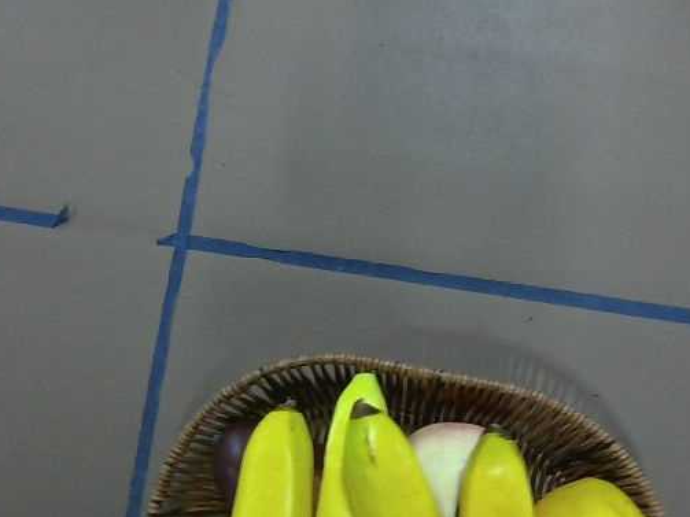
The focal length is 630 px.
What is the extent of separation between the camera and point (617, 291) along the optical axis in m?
0.405

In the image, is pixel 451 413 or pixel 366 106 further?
pixel 366 106

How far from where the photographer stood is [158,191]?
453 millimetres

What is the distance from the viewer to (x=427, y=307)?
42.0 centimetres

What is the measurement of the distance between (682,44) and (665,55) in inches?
0.52

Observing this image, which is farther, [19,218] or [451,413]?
[19,218]

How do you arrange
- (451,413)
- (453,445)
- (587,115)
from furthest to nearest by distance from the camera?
1. (587,115)
2. (451,413)
3. (453,445)

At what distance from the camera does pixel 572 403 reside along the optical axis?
0.400m

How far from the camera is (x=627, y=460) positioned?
35.1 cm

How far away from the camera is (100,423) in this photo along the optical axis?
1.446 ft

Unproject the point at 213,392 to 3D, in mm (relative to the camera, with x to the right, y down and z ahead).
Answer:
(-89, 91, 433)

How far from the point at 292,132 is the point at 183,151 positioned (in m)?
0.078

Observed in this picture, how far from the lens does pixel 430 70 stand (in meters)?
0.437

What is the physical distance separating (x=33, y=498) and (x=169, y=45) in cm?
32.9

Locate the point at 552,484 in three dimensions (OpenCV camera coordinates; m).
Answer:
(0.130, 0.142, 0.388)

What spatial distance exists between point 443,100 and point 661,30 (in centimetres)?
15.3

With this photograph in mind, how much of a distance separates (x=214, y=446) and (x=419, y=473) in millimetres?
140

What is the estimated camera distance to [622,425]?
395 mm

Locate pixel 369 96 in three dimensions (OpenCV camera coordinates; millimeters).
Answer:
(17, -111, 440)

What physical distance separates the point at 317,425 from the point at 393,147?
193 mm

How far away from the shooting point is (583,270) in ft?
1.343

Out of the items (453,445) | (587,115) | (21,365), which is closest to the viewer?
(453,445)

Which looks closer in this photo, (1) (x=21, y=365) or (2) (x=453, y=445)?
(2) (x=453, y=445)
